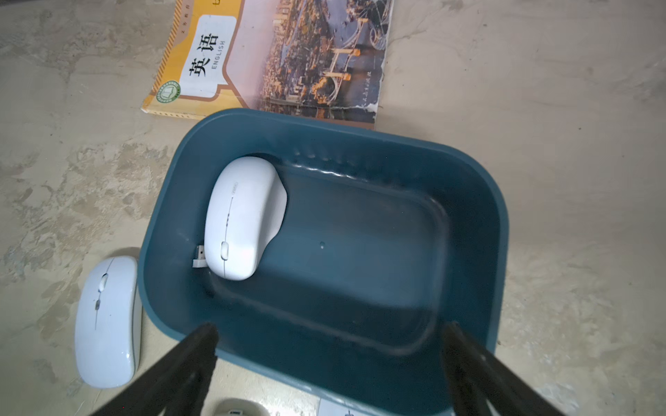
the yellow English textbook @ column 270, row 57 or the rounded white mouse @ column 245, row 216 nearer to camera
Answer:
The rounded white mouse is in front.
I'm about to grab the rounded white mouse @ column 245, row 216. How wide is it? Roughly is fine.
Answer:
It measures about 7 cm.
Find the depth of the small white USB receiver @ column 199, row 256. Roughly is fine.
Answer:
Maybe 22 cm.
